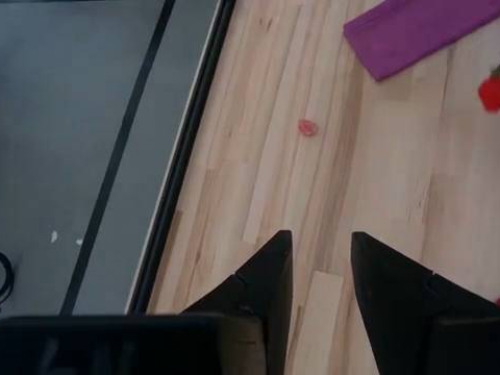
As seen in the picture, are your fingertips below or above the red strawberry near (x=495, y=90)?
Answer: below
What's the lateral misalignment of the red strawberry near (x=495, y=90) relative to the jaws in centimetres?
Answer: 22 centimeters right
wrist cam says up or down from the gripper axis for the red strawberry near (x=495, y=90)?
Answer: up
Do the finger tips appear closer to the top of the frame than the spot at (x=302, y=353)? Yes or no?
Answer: yes
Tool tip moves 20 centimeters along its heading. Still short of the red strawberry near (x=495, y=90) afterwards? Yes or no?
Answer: yes
